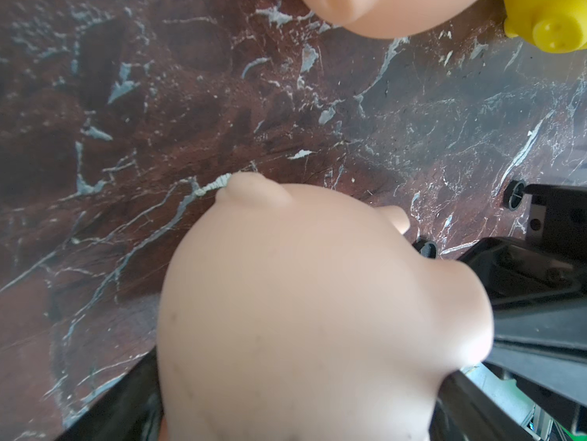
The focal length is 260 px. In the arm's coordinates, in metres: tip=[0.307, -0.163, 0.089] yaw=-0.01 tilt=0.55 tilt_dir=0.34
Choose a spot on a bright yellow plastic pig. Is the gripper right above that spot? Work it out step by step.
Bright yellow plastic pig: at (573, 11)
Going straight down, the gripper lands at: (230, 263)
Offset right in the image ≈ 0.205 m
Offset up in the image ≈ 0.135 m
Image right, in the arm's axes = (cos(yaw), sin(yaw)) = (cos(-0.01), sin(-0.01)) = (1.000, -0.010)
Image up, in the arm's axes = (-sin(yaw), cos(yaw)) = (0.010, 1.000)
Move = offset right · image right + offset up · image up = 0.205 · (1.000, -0.010) + 0.135 · (0.010, 1.000) = (0.206, 0.133) m
Target = tip + move = (0.307, -0.163) + (0.206, 0.133) = (0.513, -0.030) m
Distance to move = √(0.206² + 0.133²) = 0.245 m
Lined up (within 0.02 m)? 0.245 ≥ 0.02, so no
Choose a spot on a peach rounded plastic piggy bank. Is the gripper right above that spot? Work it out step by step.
Peach rounded plastic piggy bank: at (367, 330)
Going straight down, the gripper lands at: (230, 263)
Offset right in the image ≈ 0.007 m
Offset up in the image ≈ 0.027 m (measured in the arm's xy plane; from this camera angle, the point appears below the landing spot)
Image right, in the arm's axes = (cos(yaw), sin(yaw)) = (cos(-0.01), sin(-0.01)) = (1.000, -0.010)
Image up, in the arm's axes = (-sin(yaw), cos(yaw)) = (0.010, 1.000)
Move = offset right · image right + offset up · image up = 0.007 · (1.000, -0.010) + 0.027 · (0.010, 1.000) = (0.007, 0.027) m
Target = tip + move = (0.307, -0.163) + (0.007, 0.027) = (0.314, -0.136) m
Distance to move = √(0.007² + 0.027²) = 0.028 m
Lined up (within 0.02 m)? 0.028 ≥ 0.02, so no
